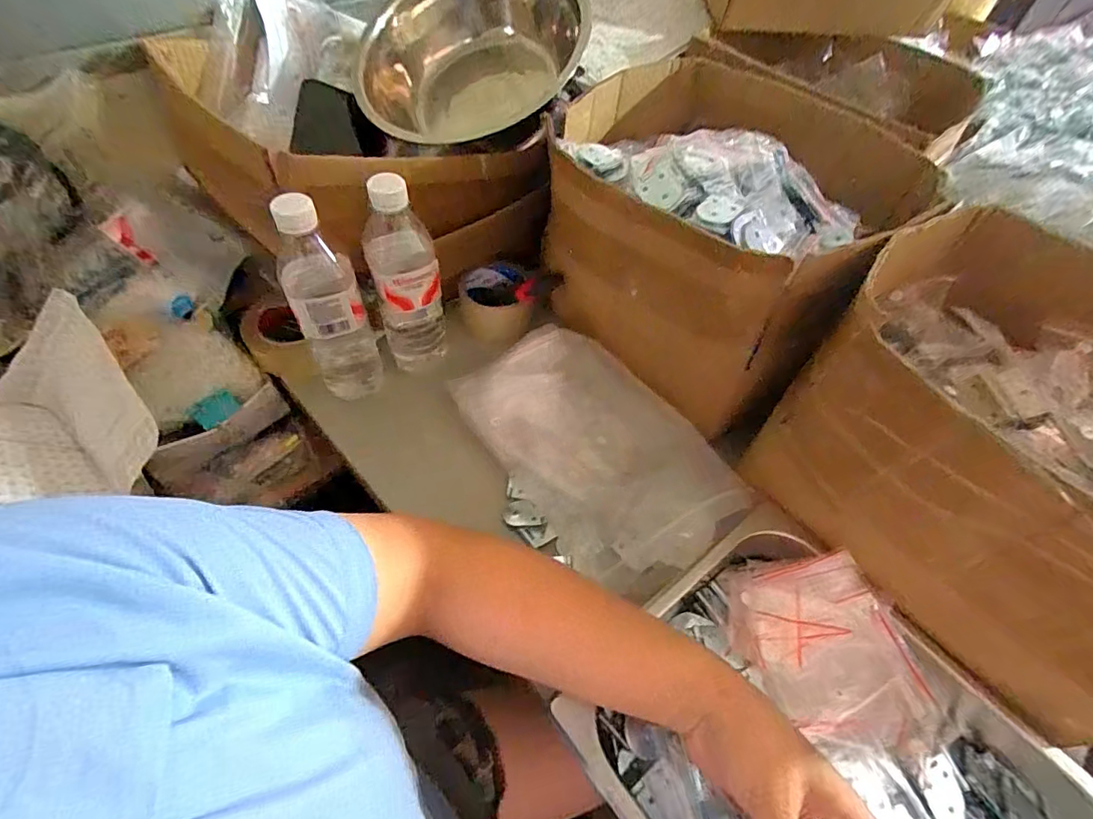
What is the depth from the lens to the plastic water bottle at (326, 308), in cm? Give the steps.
Edges: (280, 195), (369, 393)
Real size across the view ≈ 20.9 cm
Size in pixels = sqrt((369 - 280)^2 + (393 - 195)^2) = 217 px
Focal length ≈ 510 px
Depth = focal length * real size / size in pixels = 510 * 20.9 / 217 = 49.1 cm
